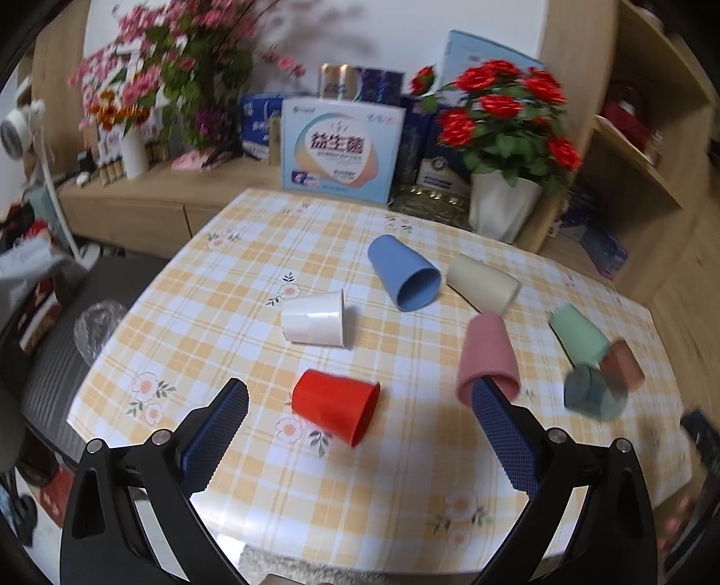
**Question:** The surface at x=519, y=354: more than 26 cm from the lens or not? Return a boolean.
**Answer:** true

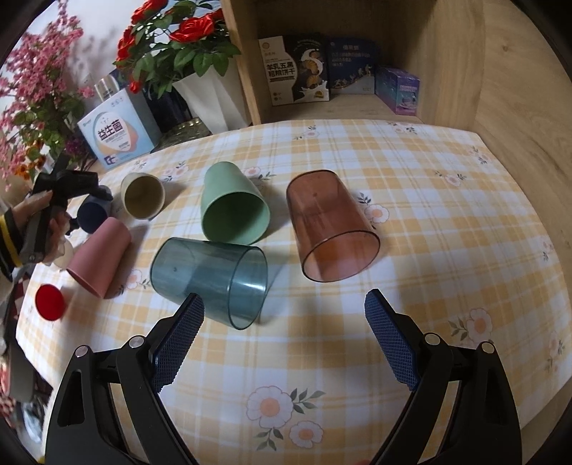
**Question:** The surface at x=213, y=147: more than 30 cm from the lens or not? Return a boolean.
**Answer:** true

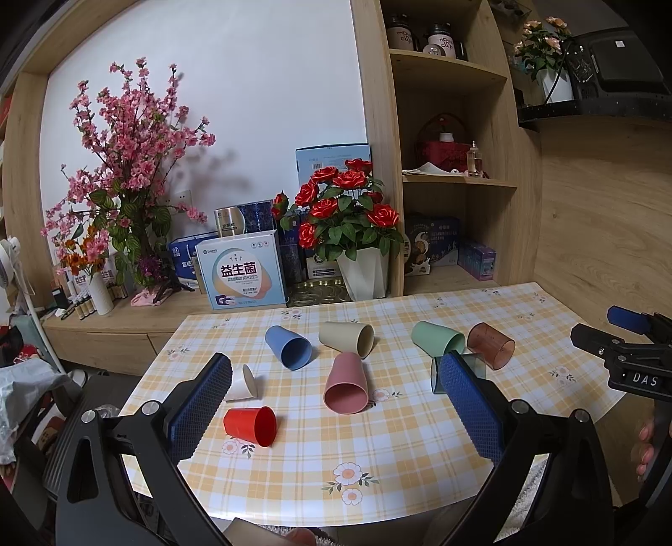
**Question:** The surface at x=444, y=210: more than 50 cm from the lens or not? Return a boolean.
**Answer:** true

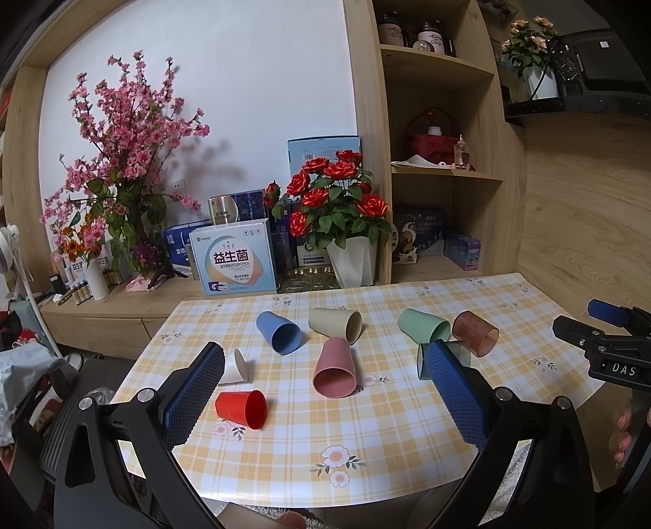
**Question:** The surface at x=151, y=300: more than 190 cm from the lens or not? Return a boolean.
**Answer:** false

